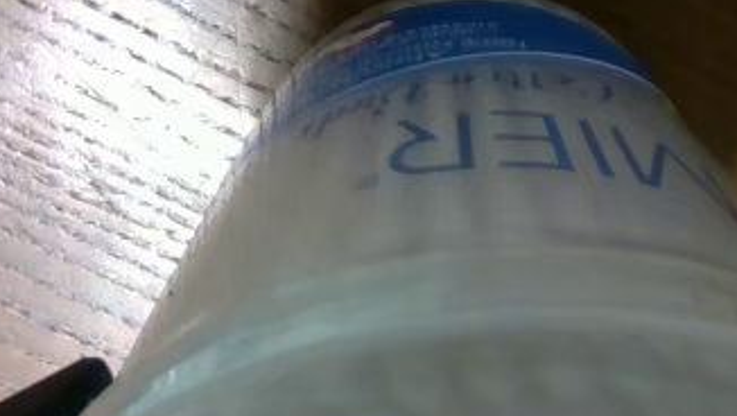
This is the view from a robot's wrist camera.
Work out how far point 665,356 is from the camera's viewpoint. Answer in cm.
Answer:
4.9 cm
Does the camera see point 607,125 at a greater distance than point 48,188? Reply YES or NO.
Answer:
NO
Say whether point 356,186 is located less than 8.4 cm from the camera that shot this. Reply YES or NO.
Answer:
YES
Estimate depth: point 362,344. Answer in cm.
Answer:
5.2 cm
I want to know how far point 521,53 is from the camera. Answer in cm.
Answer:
8.4 cm
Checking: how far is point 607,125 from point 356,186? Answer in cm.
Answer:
2.6 cm
